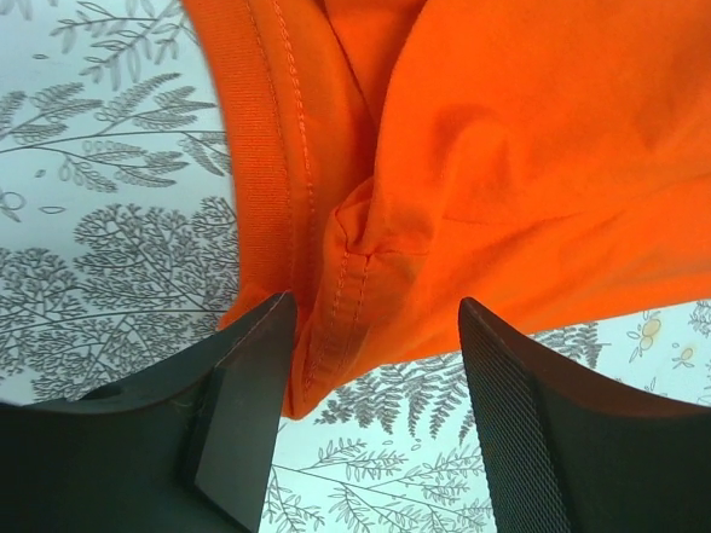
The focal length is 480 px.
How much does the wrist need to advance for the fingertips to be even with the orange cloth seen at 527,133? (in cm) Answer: Approximately 6.7 centimeters.
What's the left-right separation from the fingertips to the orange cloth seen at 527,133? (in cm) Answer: Best guess: 5.8 centimeters to the right.
